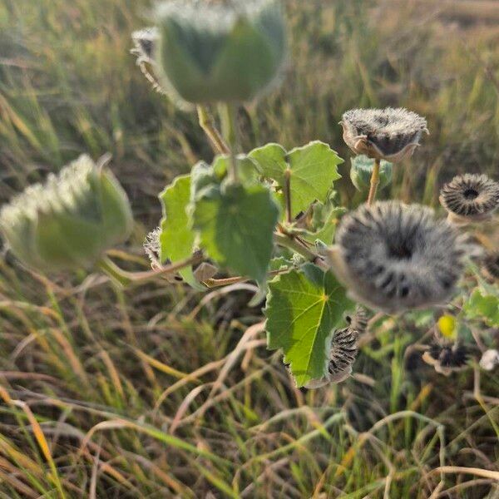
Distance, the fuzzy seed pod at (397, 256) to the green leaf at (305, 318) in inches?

1.7 in

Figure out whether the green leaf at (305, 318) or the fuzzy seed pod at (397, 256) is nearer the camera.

the fuzzy seed pod

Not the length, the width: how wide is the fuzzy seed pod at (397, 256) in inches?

0.8 in

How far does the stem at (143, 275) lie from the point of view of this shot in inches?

6.5 in

